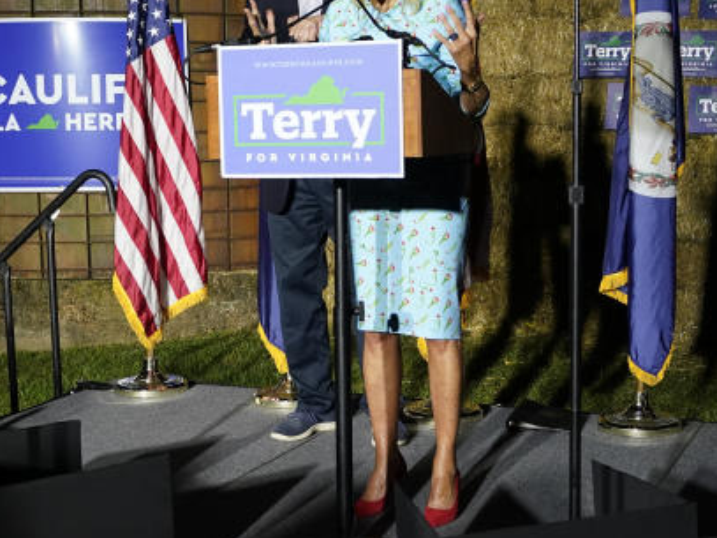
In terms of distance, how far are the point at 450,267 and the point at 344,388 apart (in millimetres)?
598

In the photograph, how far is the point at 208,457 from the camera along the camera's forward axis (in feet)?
15.5

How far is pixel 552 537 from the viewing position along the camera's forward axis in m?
2.81

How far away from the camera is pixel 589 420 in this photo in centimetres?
536

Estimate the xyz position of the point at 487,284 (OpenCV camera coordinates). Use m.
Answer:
(0.78, 0.10, 8.02)

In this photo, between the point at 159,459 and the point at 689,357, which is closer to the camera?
the point at 159,459

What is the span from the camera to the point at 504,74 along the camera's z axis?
26.0 feet

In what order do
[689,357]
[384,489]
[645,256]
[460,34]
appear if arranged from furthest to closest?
[689,357] > [645,256] > [384,489] > [460,34]

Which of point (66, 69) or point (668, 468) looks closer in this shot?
point (668, 468)

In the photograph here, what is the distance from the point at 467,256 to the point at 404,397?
1.80m

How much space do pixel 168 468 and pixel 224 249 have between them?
4968 millimetres

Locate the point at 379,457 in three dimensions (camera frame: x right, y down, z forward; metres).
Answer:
(0.06, 0.56, 3.96)

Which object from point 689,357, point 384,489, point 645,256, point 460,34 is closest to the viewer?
point 460,34

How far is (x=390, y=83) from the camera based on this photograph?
2.96 metres

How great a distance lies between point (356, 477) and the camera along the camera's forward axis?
14.7ft

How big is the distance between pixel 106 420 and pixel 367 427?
1.08m

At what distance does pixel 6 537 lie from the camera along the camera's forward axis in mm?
3105

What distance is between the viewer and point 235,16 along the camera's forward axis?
8217mm

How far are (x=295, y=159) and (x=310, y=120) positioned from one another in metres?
0.11

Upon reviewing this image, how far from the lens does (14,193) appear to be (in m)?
8.01

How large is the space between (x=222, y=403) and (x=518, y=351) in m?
2.46

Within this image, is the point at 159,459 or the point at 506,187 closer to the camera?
the point at 159,459

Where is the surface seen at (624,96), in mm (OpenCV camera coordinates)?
(1045, -678, 5207)
